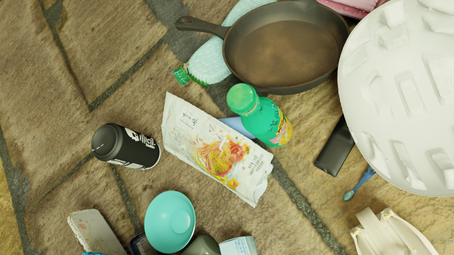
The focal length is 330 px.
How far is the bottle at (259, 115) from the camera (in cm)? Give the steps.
Endpoints: (229, 89), (288, 141)
Real size ~ 13.7 cm
Size in the image = sqrt((288 - 229)**2 + (141 - 89)**2) = 79 px
Distance from the camera = focal length * real size / size in the image = 330 * 13.7 / 79 = 57.2 cm
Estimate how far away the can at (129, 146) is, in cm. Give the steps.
Endpoints: (92, 136), (159, 158)
Real size ~ 15.4 cm
Size in the image = sqrt((159 - 92)**2 + (158 - 136)**2) = 71 px
Distance from the camera = focal length * real size / size in the image = 330 * 15.4 / 71 = 71.6 cm
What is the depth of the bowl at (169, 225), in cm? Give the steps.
Endpoints: (169, 190), (169, 253)
Real size ~ 13.1 cm
Size in the image = 253 - 190 = 63 px
Distance from the camera = focal length * real size / size in the image = 330 * 13.1 / 63 = 68.6 cm
